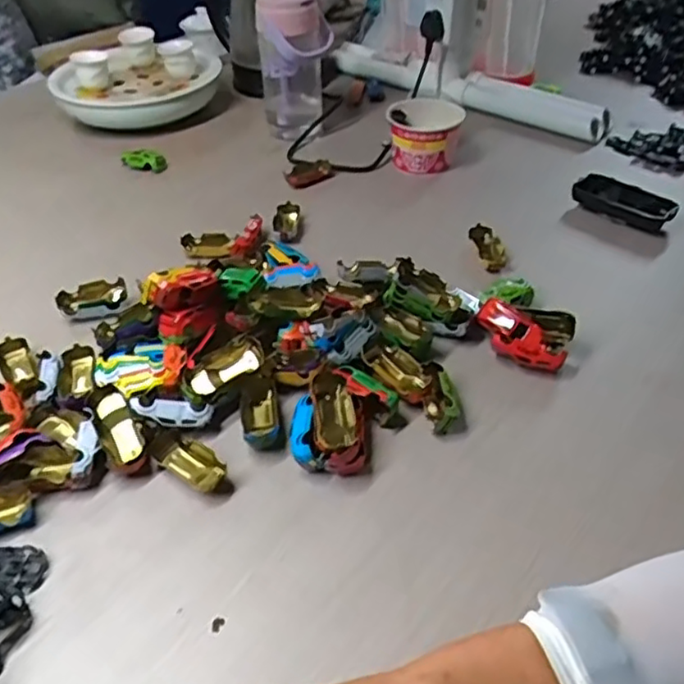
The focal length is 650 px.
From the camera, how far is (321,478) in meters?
0.48

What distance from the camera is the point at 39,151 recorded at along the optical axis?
0.88m

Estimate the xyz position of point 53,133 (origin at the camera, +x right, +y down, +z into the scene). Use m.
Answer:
(-0.402, -0.291, 0.911)

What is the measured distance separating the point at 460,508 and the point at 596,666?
16.0 centimetres

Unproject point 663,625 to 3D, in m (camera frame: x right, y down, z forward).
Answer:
(0.156, 0.137, 0.316)

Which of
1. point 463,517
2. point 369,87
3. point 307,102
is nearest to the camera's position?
point 463,517

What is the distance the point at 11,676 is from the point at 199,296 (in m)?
0.31

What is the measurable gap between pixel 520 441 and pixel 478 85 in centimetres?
54.8

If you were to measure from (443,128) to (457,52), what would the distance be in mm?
174

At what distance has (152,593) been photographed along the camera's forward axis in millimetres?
418

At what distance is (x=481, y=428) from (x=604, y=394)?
0.11 metres

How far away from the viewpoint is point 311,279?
62.6 centimetres

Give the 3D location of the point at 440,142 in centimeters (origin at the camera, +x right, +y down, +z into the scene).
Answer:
(11.6, -23.5, 76.8)

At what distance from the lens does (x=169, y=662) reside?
38.6cm

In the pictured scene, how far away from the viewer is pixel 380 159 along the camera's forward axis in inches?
32.99

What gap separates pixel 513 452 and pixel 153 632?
0.28m

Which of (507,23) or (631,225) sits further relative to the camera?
(507,23)

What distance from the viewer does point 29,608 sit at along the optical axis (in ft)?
1.35

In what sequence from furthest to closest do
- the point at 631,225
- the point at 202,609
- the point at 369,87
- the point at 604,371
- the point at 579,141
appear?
the point at 369,87 → the point at 579,141 → the point at 631,225 → the point at 604,371 → the point at 202,609

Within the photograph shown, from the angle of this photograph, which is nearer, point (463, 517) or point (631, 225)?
point (463, 517)

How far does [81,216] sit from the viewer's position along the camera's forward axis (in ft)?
2.61

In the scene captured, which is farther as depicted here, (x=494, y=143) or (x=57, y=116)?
(x=57, y=116)

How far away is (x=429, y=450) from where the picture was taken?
49.5 centimetres
